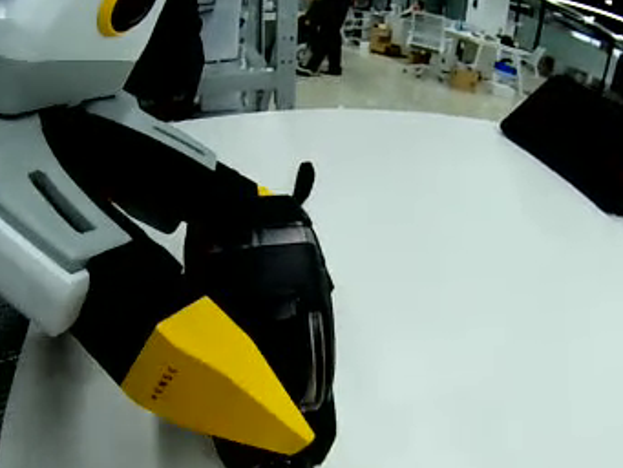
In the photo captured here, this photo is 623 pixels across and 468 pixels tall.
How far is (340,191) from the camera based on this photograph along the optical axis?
1.035 ft

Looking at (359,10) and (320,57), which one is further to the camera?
(359,10)

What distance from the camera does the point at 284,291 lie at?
0.343ft

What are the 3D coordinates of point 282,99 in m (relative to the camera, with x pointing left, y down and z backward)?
(0.068, -0.335, -0.917)

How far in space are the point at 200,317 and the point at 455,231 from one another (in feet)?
0.770

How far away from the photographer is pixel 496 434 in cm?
14.8

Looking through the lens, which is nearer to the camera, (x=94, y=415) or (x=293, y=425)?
(x=293, y=425)

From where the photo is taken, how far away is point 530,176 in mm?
393

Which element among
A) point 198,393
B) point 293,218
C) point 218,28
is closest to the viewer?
point 198,393

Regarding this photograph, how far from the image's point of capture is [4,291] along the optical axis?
0.073m

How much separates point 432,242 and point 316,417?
17.9cm

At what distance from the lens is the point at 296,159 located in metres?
0.363

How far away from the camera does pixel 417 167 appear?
0.368m

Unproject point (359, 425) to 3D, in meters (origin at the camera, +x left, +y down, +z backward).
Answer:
(-0.021, 0.082, -0.152)

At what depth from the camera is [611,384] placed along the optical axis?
170 mm

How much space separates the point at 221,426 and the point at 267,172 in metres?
0.276

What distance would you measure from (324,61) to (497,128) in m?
3.529

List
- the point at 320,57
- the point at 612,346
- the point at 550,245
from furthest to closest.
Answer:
1. the point at 320,57
2. the point at 550,245
3. the point at 612,346

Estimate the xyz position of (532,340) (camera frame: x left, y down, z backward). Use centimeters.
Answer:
(-13.2, 5.8, -19.6)

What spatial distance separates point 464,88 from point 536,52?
6.070 ft

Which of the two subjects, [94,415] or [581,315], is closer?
[94,415]

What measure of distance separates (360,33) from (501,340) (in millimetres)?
5265

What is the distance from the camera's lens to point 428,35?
12.243 ft
